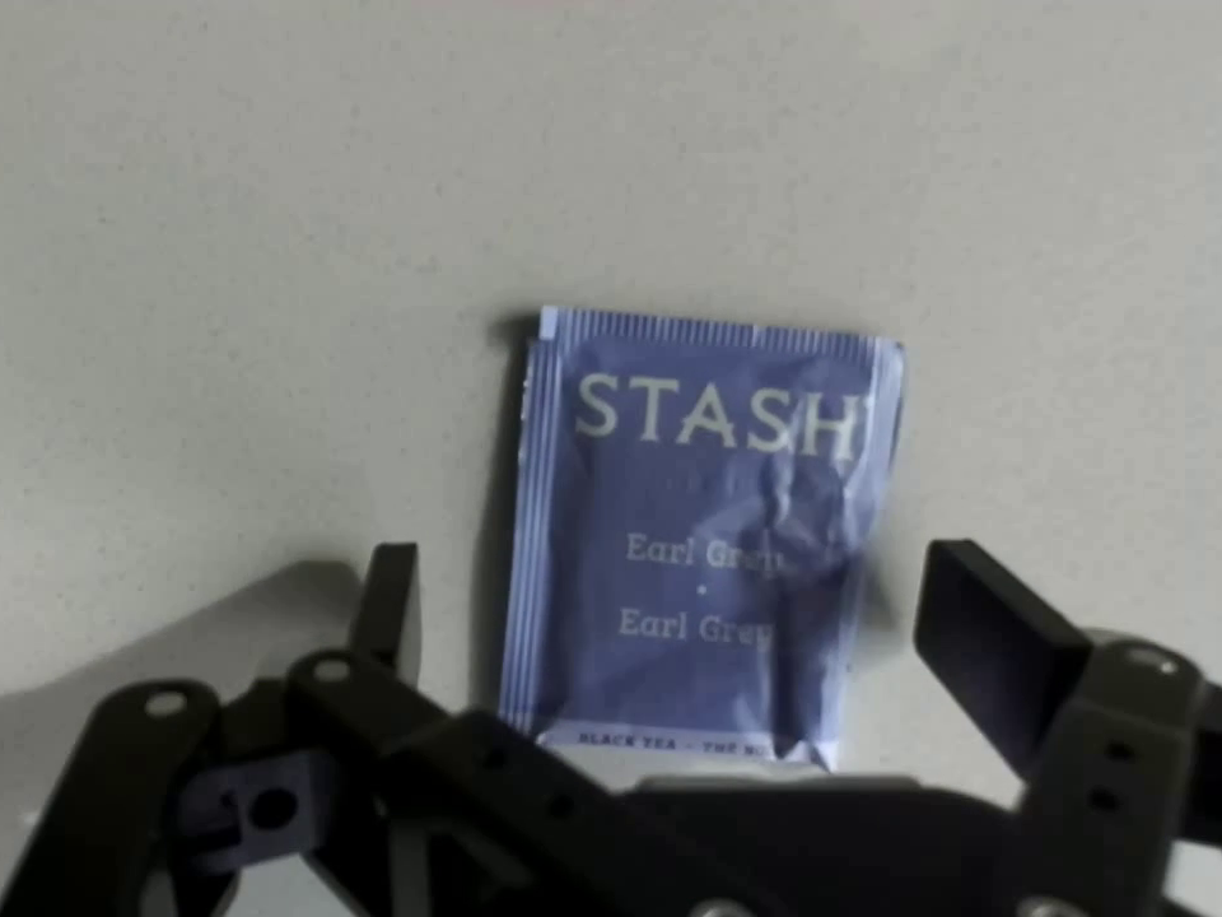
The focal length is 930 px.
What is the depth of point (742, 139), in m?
0.159
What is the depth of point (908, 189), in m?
0.160
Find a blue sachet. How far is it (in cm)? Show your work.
Location: (698, 510)
Endpoints: (679, 752), (718, 322)
Size in the image = √((718 - 679)² + (752 - 322)²) = 432 px
True size ≈ 7.5 cm
Depth = focal length · true size / size in the image = 930 · 7.5 / 432 = 16.1 cm
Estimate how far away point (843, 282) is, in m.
0.161
